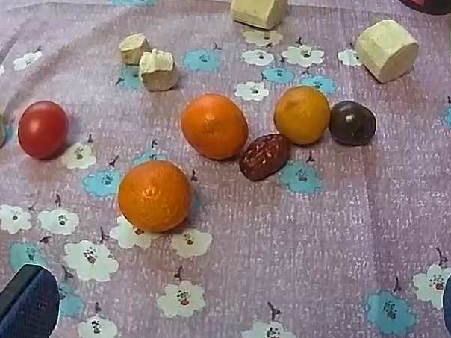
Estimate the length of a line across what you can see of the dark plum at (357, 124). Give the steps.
True size ≈ 2.7 cm
Opposite edges: (329, 120), (376, 128)
Apparent size = sqrt((376 - 329)^2 + (128 - 120)^2) = 48 px
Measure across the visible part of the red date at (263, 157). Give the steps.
True size ≈ 3.0 cm
Opposite edges: (244, 176), (285, 136)
Apparent size = sqrt((285 - 244)^2 + (176 - 136)^2) = 57 px
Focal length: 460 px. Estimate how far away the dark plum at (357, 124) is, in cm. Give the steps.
Depth = focal length * true size / apparent size = 460 * 2.7 / 48 = 25.9 cm
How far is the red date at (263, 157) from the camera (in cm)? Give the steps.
Depth = focal length * true size / apparent size = 460 * 3.0 / 57 = 24.2 cm
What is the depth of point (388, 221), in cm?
22.2
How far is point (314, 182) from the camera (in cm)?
24.0
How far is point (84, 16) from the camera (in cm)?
34.6
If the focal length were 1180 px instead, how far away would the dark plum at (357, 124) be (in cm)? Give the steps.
Depth = focal length * true size / apparent size = 1180 * 2.7 / 48 = 66.4 cm
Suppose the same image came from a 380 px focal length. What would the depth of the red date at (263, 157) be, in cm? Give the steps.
Depth = focal length * true size / apparent size = 380 * 3.0 / 57 = 20.0 cm
